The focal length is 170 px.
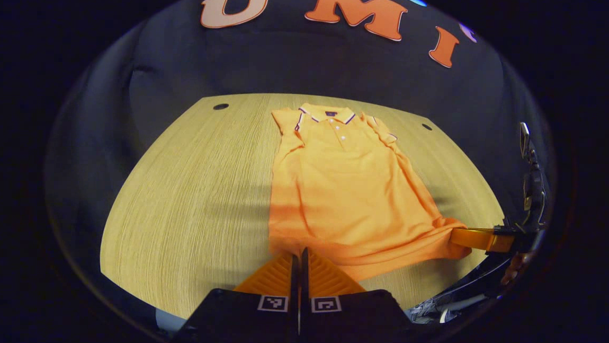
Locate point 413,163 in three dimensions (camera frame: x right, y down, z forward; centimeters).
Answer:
(27.6, -2.7, 36.4)

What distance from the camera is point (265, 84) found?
587 mm

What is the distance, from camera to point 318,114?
47.5 centimetres

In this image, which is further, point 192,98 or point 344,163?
point 192,98

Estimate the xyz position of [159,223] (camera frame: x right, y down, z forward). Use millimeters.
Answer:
(-237, 93, 187)

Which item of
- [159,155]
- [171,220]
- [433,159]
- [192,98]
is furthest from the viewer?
[192,98]

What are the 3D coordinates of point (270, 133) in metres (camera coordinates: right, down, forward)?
(-0.081, -0.103, 0.391)

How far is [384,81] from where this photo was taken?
56.8cm

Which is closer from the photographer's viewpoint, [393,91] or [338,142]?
[338,142]

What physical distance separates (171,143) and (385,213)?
519 millimetres

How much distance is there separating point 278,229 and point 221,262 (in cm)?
9.4

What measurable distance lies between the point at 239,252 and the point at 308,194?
0.143 metres

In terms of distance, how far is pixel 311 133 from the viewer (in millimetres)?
396

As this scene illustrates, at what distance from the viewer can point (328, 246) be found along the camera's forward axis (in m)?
0.191

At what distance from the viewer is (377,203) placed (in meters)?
0.260

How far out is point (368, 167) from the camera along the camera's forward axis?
1.069ft

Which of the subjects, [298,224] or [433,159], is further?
[433,159]

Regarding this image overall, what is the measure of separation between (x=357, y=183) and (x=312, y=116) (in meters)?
0.273

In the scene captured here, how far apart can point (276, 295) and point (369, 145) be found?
15.48 inches

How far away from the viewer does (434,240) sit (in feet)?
0.622

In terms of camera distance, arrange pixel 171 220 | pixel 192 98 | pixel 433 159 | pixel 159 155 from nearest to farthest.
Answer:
pixel 171 220 → pixel 159 155 → pixel 433 159 → pixel 192 98

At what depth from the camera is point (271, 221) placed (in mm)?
223

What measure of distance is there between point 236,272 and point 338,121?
1.519 feet
